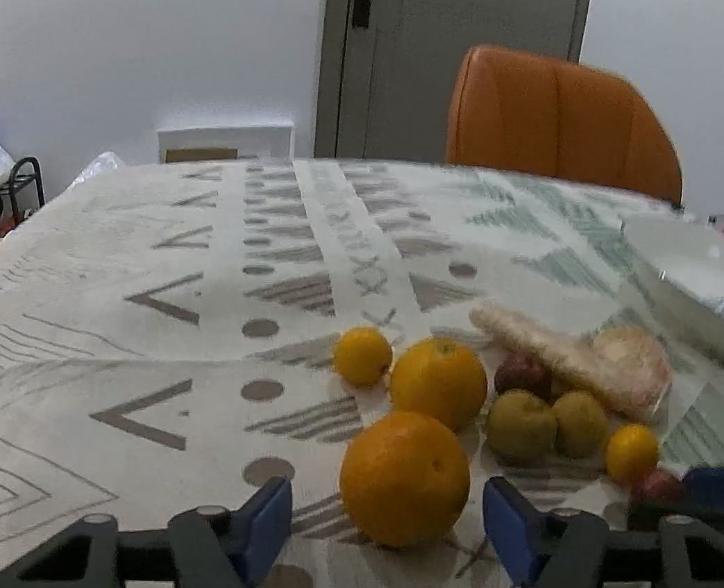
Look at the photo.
Query: Compute the depth of the spot at pixel (x=688, y=49) in camera coordinates.
A. 1.063 m
B. 0.708 m
Result: A.
Query: Of the spot at pixel (x=489, y=261) and the spot at pixel (x=672, y=78), which one is farther from the camera?
A. the spot at pixel (x=672, y=78)
B. the spot at pixel (x=489, y=261)
Result: A.
Query: What depth would a depth sensor at the camera report for the spot at pixel (x=437, y=98)?
A. 1.652 m
B. 3.073 m
Result: A.
Query: In this picture, how far from the camera is the spot at pixel (x=32, y=203)?
A. 1.578 m
B. 3.924 m
C. 2.488 m
Result: A.
Query: Estimate the true distance between the spot at pixel (x=688, y=49) and the spot at pixel (x=32, y=203).
A. 2.114 m
B. 0.465 m
C. 0.992 m
D. 4.508 m
Result: A.
